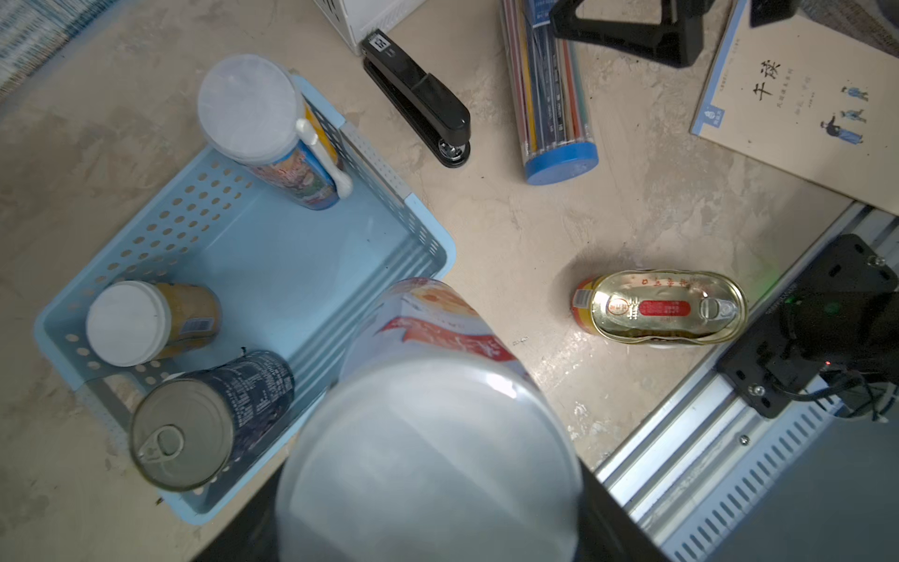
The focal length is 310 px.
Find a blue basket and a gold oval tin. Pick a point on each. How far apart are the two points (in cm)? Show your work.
Blue basket: at (419, 209), depth ~ 25.4 cm
Gold oval tin: at (667, 311), depth ~ 29.8 cm
Gap across the image ~ 24.7 cm
Depth gap = 29.8 - 25.4 = 4.4 cm
Straight-line distance = sqrt(gap across the image**2 + depth gap**2) = sqrt(24.7**2 + 4.4**2) = 25.1 cm
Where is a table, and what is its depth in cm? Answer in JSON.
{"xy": [511, 254], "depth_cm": 33.5}
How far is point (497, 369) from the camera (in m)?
0.066
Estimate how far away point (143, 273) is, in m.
0.288
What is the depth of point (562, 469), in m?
0.067
